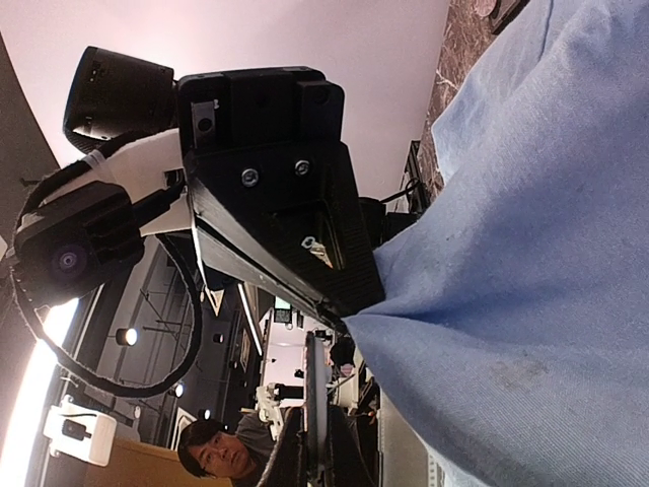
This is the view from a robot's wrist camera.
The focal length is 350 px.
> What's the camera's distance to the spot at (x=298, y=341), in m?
3.864
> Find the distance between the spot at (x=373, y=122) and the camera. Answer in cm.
66.1
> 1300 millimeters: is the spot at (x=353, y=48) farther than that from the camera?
Nope
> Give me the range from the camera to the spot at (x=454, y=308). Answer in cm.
8.0
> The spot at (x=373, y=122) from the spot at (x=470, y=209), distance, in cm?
64.1
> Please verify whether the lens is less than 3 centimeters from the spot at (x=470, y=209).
Nope
